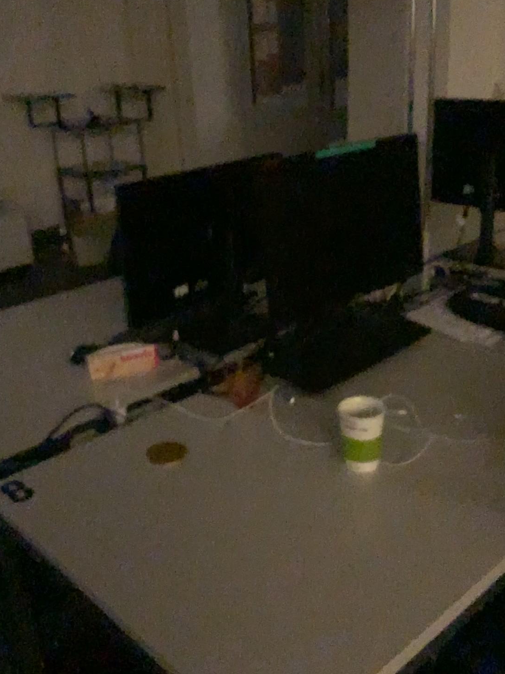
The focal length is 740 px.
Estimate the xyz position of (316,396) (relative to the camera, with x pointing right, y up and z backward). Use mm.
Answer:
(146, -136, -1703)

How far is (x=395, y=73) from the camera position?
10.9ft

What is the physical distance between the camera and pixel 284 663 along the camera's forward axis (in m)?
0.97

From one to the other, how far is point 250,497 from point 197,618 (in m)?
0.32

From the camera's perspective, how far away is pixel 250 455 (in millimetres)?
1497

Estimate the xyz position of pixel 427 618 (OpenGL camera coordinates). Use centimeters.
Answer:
(24, -38, -102)

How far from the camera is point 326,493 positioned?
135 centimetres

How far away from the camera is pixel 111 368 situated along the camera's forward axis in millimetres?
1837

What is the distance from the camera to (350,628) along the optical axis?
3.34 ft

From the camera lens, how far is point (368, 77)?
3303 millimetres

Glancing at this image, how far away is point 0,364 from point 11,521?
2.15 feet

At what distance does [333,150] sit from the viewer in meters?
1.70

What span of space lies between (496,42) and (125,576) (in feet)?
11.7

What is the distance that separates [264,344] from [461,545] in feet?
2.59

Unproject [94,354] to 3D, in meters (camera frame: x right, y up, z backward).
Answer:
(-0.40, -0.04, -1.89)

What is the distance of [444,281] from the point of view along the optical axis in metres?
2.35

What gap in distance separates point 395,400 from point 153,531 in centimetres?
66
